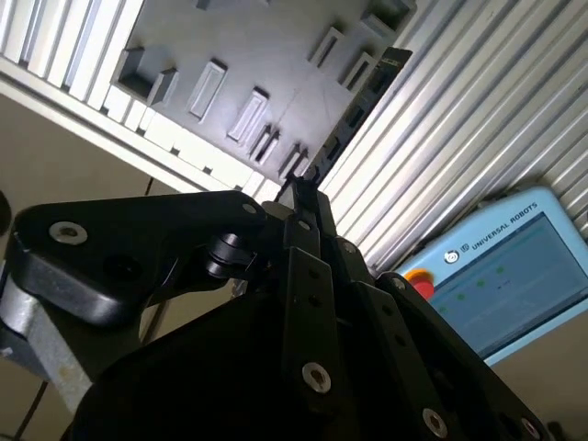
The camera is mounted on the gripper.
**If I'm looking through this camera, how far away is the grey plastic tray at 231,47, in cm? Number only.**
34

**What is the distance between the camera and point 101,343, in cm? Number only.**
7

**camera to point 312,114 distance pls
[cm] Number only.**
37

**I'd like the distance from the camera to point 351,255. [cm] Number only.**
12

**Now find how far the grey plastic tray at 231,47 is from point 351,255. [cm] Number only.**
29

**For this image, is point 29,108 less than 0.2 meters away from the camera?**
No.

